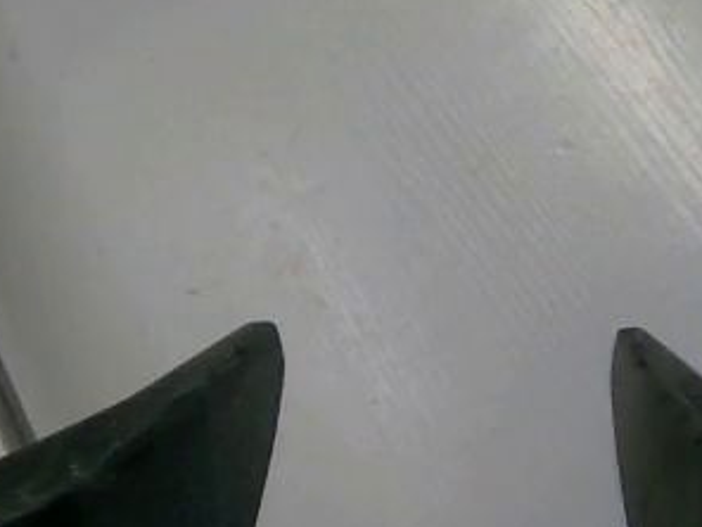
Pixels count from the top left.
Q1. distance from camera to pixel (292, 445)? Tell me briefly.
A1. Somewhere near 38.9 centimetres.

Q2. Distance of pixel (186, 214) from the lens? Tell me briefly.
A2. 42.4 centimetres, roughly.

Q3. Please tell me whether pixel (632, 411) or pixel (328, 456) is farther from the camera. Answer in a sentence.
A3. It would be pixel (328, 456).

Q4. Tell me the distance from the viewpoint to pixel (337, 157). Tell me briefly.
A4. Maybe 38.8 centimetres.

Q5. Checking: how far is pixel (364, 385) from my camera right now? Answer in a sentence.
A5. It's roughly 37.5 centimetres from the lens.

